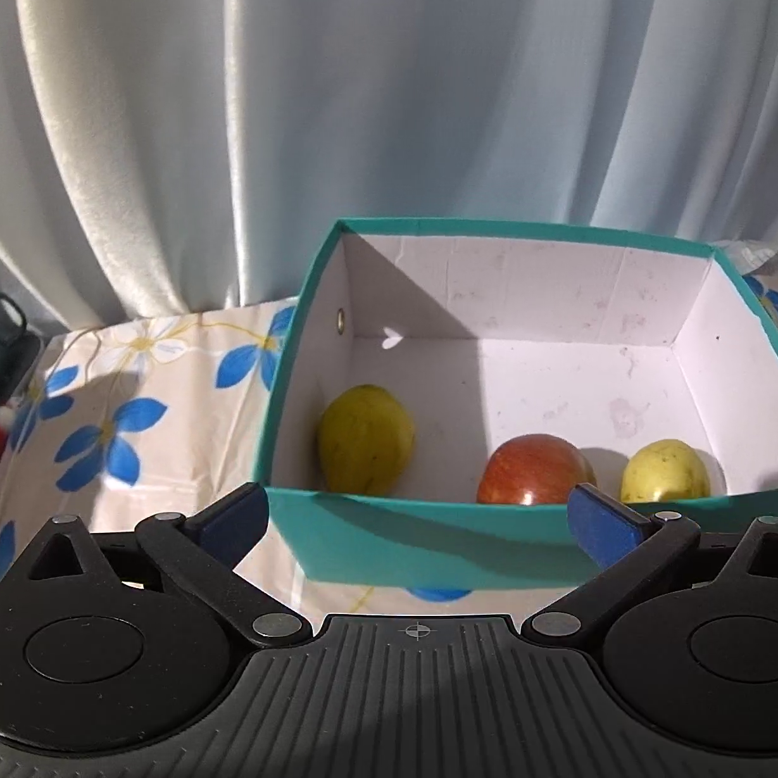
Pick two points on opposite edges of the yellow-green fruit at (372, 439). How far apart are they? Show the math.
Physical size ≈ 5.5 cm
Endpoints: (316, 439), (414, 439)
Size in pixels = 414 - 316 = 98 px
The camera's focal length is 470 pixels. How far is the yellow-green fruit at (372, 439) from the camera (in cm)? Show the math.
Distance = focal length * physical size / size in pixels = 470 * 5.5 / 98 = 26.4 cm
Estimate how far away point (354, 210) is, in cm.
37.8
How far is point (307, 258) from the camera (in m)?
0.40
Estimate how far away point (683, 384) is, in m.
0.35
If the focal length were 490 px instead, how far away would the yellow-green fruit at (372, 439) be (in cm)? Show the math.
Distance = focal length * physical size / size in pixels = 490 * 5.5 / 98 = 27.5 cm
